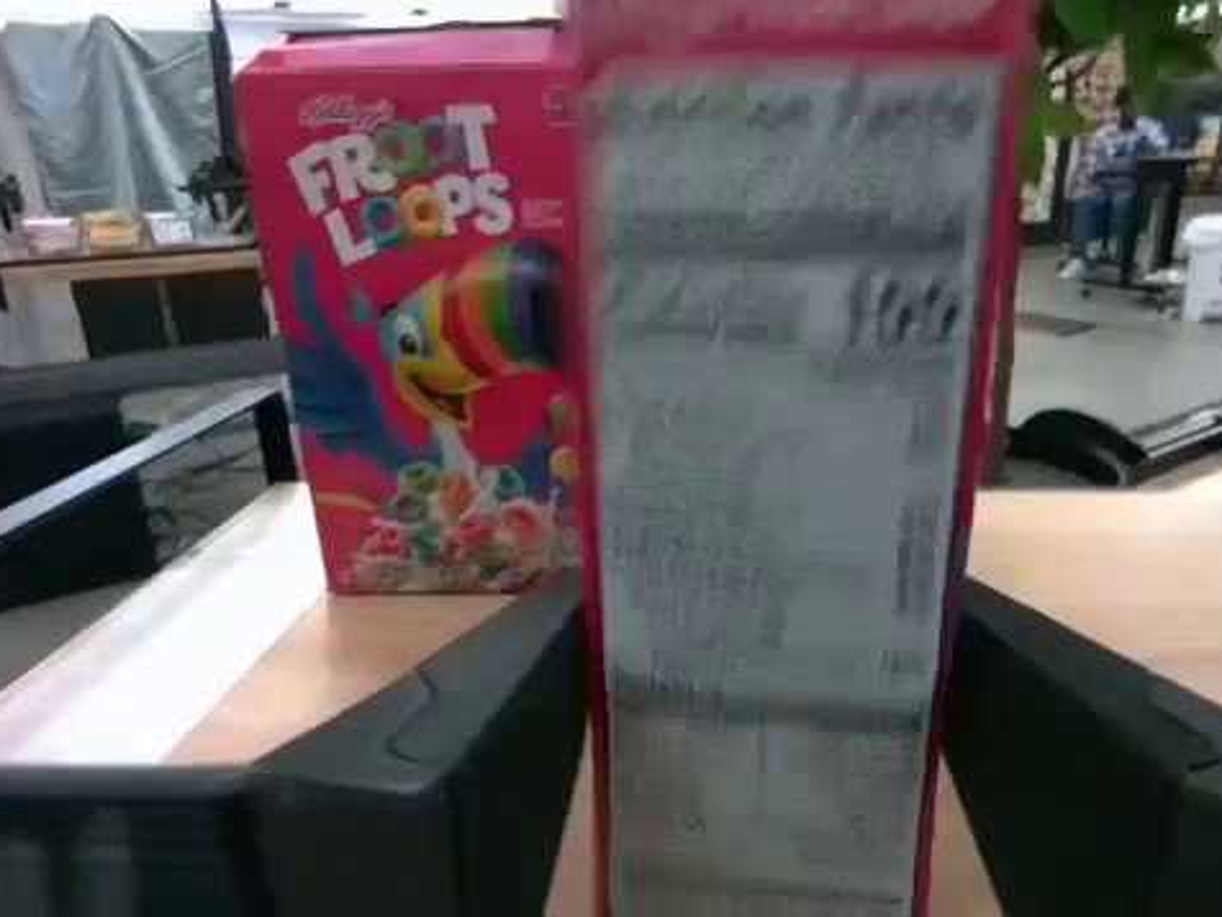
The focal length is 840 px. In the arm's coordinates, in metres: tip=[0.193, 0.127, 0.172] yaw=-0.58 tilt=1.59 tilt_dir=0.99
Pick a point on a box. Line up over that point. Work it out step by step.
Box: at (766, 761)
Going straight down, the gripper lands at: (762, 874)
Gap right in the image ≈ -0.002 m
Gap up in the image ≈ -0.023 m (measured parallel to the ground, though from here the point appears above the landing spot)
Image right, in the arm's axes = (cos(yaw), sin(yaw)) = (cos(-0.58), sin(-0.58)) = (0.836, -0.548)
Image up, in the arm's axes = (-sin(yaw), cos(yaw)) = (0.548, 0.836)
Move = gap right × image right + gap up × image up = -0.002 × (0.836, -0.548) + (-0.023) × (0.548, 0.836) = (-0.014, -0.018) m
New position = tip + move = (0.193, 0.127) + (-0.014, -0.018) = (0.179, 0.109) m
Distance to move = √((-0.014)² + (-0.018)²) = 0.023 m
Already lined up (within 0.02 m)? 0.023 ≥ 0.02, so no
